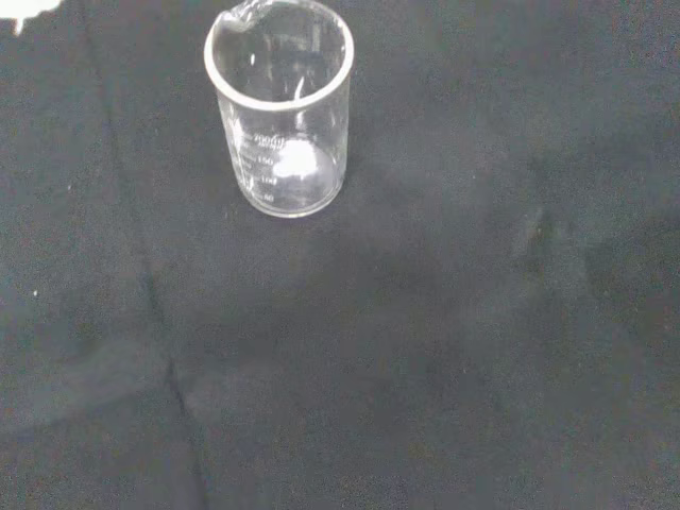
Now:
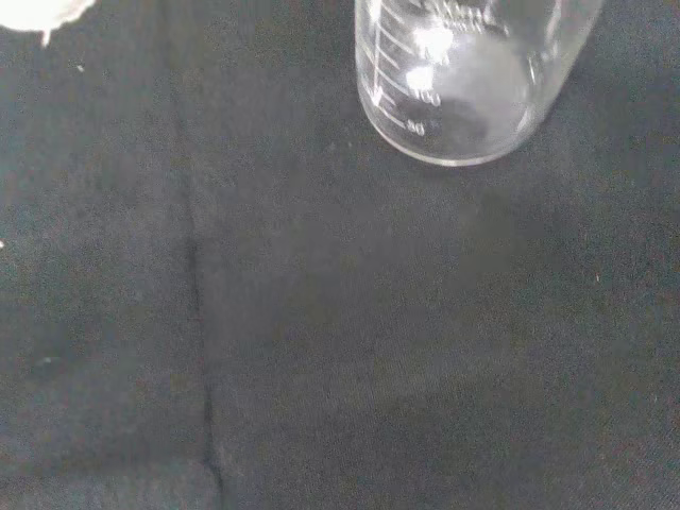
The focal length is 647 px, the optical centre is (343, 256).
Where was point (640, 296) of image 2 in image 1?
[400, 275]
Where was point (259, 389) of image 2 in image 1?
[200, 350]
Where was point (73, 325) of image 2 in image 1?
[87, 331]
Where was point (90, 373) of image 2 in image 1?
[101, 355]
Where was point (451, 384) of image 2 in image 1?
[305, 332]
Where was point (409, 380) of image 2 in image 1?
[282, 334]
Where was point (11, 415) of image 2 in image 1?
[57, 384]
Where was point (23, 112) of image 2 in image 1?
[37, 215]
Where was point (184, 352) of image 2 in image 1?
[154, 336]
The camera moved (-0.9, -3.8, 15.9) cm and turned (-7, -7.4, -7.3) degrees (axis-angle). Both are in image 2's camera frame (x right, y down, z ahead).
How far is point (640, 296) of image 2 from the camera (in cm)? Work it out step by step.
Match in image 1: (400, 275)
Lens distortion: small
Without the rotation = (400, 275) rotated by (7, 7.4, 7.3) degrees = (488, 208)
Parallax in x = 488 - 640 = -152 px
Pixels from centre = 488 - 343 = 145 px
Depth = (focal length · move right - pixels from centre · move ahead) / parallax = (647 · (-0.9) - 145 · 15.9) / (-152) = (-582.3 - 2305.5) / (-152) = -2887.8 / (-152) = 19.0 cm
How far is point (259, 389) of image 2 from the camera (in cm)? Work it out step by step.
Match in image 1: (200, 350)
Lens distortion: small
Without the rotation = (200, 350) rotated by (7, 7.4, 7.3) degrees = (281, 256)
Parallax in y = 256 - 389 = -133 px
Pixels from centre = 256 - 256 = 0 px
Depth = (focal length · move down - pixels from centre · move ahead) / parallax = (647 · (-3.8) - 0 · 15.9) / (-133) = (-2458.6 - 0) / (-133) = -2458.6 / (-133) = 18.5 cm
